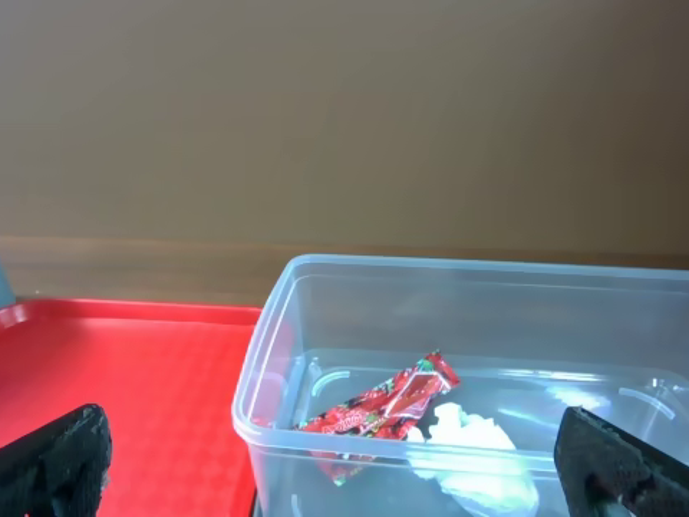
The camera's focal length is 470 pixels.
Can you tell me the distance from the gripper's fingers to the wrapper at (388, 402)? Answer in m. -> 0.247
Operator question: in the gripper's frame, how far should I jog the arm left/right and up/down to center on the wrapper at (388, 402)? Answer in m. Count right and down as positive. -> (0.038, 0.159)
